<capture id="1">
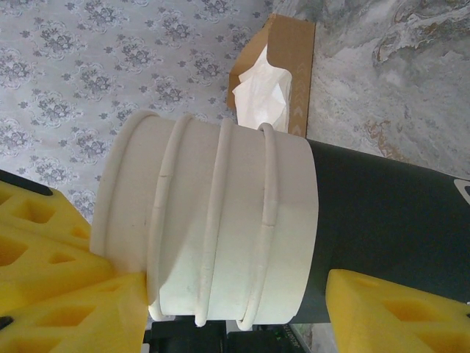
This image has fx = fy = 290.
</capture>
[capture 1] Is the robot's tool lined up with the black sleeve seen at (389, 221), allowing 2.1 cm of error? no
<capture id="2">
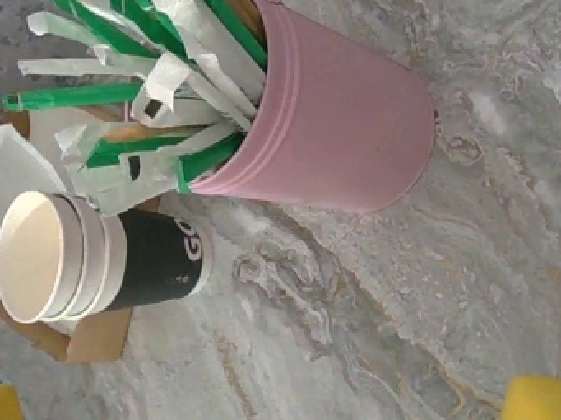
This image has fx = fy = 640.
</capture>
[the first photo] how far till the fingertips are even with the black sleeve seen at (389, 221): about 1.0 cm
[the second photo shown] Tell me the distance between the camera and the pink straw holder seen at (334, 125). about 32.2 cm
